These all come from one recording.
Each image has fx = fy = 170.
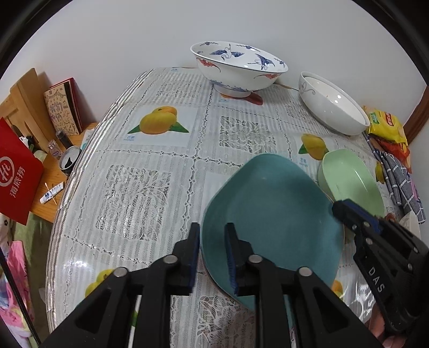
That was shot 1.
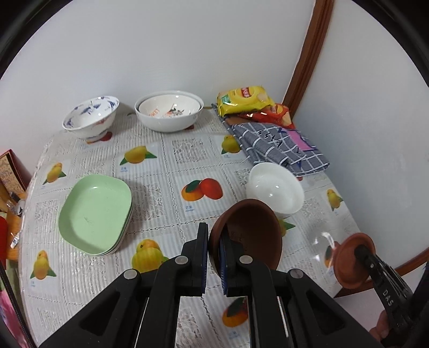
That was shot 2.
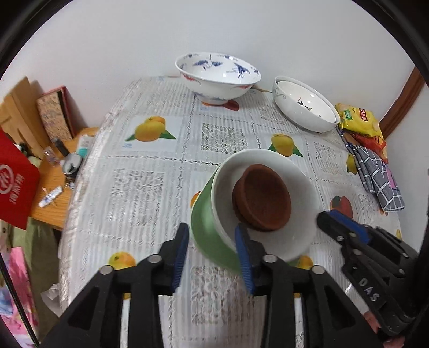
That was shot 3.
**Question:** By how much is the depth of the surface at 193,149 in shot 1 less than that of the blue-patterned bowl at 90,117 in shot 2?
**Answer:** 7.3 inches

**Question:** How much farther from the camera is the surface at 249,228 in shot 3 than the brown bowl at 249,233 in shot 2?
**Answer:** 0.8 inches

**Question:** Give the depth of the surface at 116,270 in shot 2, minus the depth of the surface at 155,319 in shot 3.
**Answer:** 6.7 inches

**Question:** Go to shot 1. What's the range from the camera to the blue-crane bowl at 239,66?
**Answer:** 7.2 inches

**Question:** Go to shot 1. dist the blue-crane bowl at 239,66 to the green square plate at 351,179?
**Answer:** 10.3 inches

